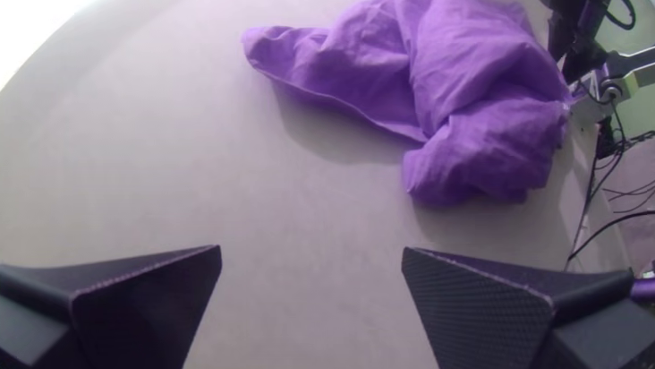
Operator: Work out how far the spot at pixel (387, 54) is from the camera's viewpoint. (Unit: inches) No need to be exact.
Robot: around 12 in
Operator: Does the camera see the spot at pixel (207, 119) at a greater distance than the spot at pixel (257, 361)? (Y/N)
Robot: Y
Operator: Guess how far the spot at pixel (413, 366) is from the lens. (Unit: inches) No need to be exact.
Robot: around 11 in
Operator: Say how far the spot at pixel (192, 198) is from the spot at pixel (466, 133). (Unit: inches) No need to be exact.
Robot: around 10 in
